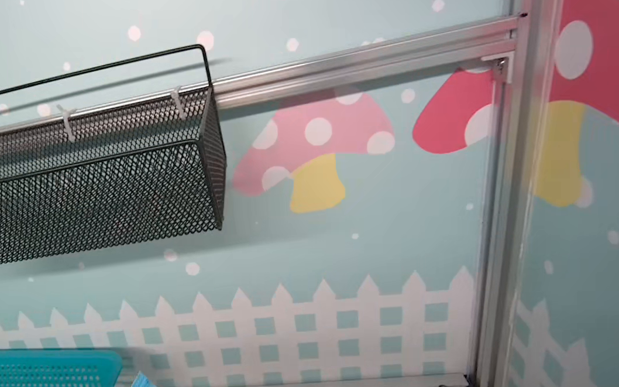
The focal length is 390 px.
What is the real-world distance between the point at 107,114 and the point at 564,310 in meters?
0.53

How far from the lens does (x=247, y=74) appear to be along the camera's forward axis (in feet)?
1.47

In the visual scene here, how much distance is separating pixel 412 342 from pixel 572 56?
0.38 meters

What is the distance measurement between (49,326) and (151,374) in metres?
0.18

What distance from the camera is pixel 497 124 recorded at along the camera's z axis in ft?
1.70

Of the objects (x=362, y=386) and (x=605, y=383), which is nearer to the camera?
(x=605, y=383)

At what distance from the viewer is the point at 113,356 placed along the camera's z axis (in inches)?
20.09

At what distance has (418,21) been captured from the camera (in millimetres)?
474

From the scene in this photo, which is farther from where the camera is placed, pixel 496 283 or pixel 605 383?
pixel 496 283

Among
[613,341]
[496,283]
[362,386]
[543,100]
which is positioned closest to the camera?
[613,341]

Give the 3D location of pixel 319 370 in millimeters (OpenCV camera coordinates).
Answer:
(10, 262, 632)

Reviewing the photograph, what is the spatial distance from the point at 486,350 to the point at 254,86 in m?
0.46

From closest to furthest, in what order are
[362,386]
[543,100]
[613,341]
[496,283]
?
1. [613,341]
2. [543,100]
3. [496,283]
4. [362,386]

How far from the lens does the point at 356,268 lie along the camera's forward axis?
57.4 cm

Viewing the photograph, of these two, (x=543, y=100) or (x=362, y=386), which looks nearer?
(x=543, y=100)

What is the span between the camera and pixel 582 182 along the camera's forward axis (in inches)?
17.55

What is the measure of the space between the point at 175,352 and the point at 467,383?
43.6 centimetres

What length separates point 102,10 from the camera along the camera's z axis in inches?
16.44

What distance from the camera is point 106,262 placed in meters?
0.52

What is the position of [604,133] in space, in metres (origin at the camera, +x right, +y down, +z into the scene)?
(0.238, -0.046, 0.416)

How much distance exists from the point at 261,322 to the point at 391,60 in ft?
1.22

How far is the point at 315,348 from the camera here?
0.62 meters

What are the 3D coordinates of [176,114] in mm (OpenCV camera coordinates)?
(-152, -85, 429)
